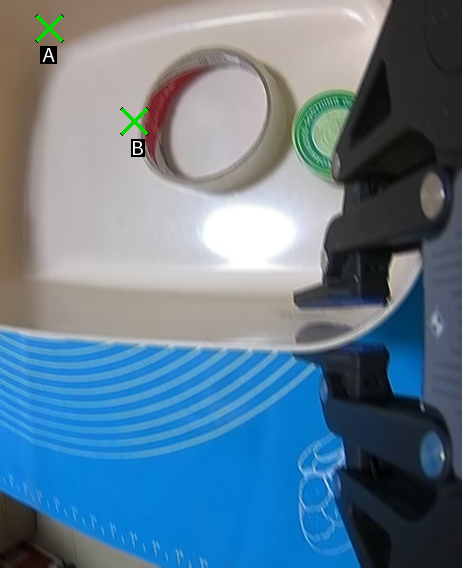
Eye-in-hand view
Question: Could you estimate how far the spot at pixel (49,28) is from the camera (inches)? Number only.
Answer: 9.9

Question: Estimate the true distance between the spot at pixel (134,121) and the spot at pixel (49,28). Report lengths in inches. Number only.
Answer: 3.9

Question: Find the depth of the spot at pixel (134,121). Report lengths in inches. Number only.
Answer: 10.6

